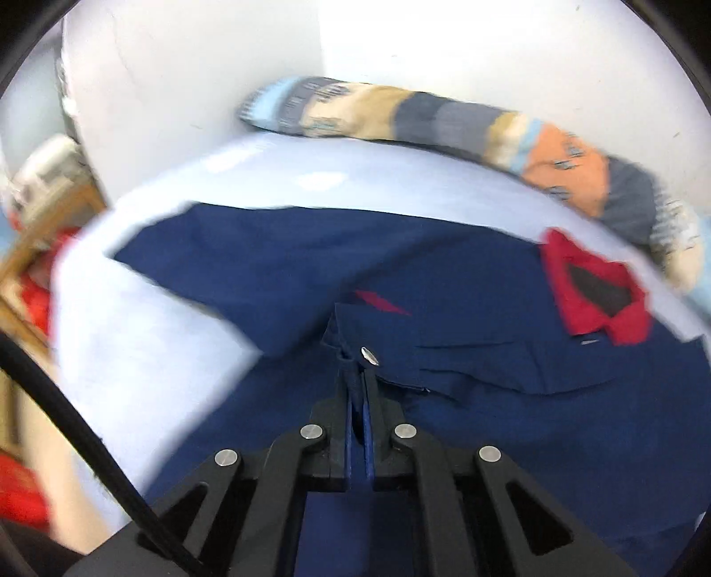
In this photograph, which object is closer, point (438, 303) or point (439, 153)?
point (438, 303)

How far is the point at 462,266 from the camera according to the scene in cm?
25.3

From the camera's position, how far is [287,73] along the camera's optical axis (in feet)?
2.71

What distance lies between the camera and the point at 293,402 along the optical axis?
0.593 ft

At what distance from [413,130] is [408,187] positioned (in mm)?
213

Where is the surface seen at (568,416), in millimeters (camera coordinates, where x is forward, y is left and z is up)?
(139, -157, -81)

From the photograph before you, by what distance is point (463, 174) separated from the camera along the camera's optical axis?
1.437 feet

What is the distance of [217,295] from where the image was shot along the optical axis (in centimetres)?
25.0

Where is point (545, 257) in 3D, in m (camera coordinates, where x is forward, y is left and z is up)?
(0.252, -0.220, 0.053)

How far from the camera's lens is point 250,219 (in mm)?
358

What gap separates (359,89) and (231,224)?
524mm

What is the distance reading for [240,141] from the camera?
0.78 meters

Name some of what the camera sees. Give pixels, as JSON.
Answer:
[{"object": "red collar", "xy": [596, 289]}]

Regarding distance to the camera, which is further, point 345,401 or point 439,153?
point 439,153

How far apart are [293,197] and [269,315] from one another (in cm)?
24.6

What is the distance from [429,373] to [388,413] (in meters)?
0.10

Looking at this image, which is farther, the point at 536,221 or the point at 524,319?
the point at 536,221

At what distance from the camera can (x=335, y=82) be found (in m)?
0.62
